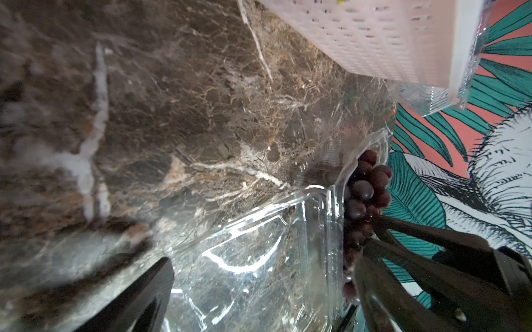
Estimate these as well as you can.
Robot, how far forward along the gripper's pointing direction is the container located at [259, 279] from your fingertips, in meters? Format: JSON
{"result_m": 0.049}
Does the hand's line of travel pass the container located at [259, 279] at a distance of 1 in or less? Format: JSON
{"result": false}
